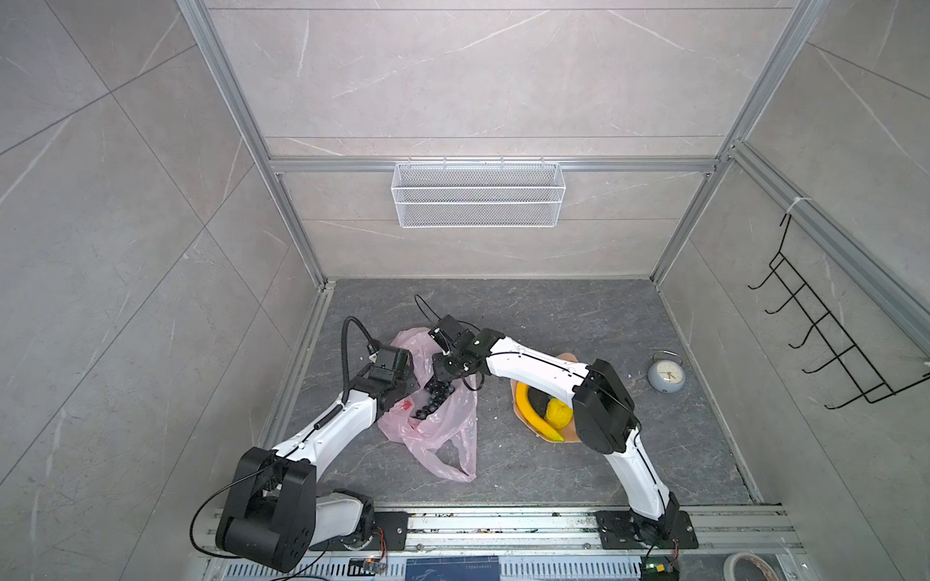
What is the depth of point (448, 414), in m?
0.857
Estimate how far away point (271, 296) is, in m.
0.978
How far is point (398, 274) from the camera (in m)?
1.253
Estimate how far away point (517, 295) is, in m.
1.183
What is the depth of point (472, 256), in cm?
119.4
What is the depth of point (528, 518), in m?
0.770
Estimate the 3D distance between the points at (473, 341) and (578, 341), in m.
0.497
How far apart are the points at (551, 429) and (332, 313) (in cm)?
76.3
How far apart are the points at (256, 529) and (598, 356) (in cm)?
88.6
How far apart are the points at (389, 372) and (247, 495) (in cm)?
30.2
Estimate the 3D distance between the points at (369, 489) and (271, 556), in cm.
42.2
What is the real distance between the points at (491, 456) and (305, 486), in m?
0.518
